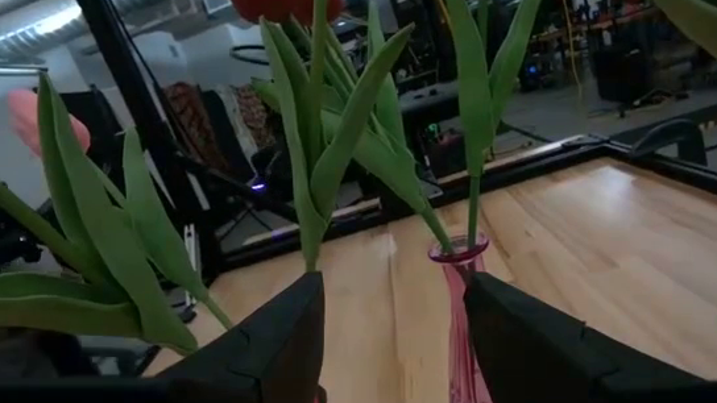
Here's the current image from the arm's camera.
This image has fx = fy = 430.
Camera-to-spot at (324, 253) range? 71.9 centimetres
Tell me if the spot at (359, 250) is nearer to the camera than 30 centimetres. No
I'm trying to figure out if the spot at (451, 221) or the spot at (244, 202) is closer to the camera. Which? The spot at (451, 221)
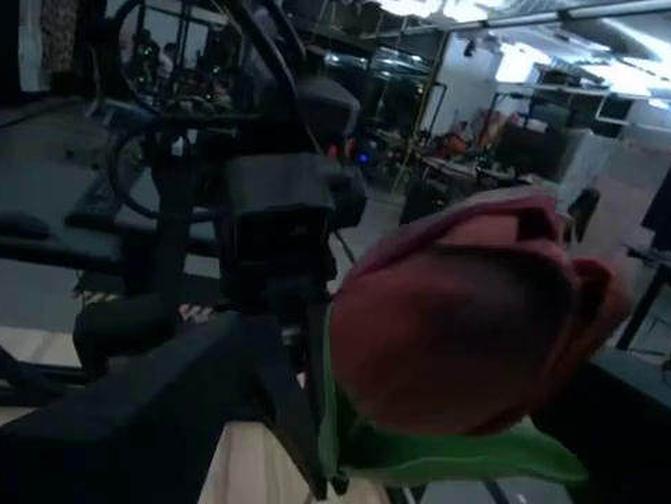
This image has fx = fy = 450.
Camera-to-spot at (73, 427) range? 5.7 centimetres
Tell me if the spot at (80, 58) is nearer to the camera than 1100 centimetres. Yes
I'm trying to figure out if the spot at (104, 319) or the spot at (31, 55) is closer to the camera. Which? The spot at (104, 319)
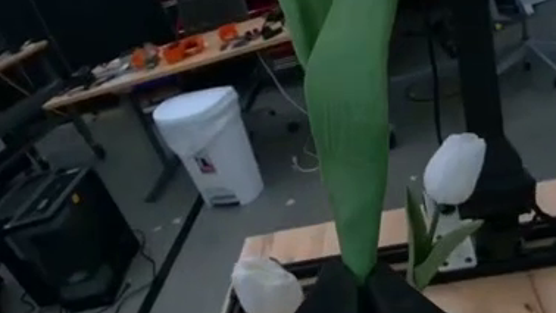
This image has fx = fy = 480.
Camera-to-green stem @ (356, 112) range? 9.6 centimetres
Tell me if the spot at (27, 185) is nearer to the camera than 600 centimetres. Yes
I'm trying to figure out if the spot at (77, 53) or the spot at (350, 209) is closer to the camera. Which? The spot at (350, 209)
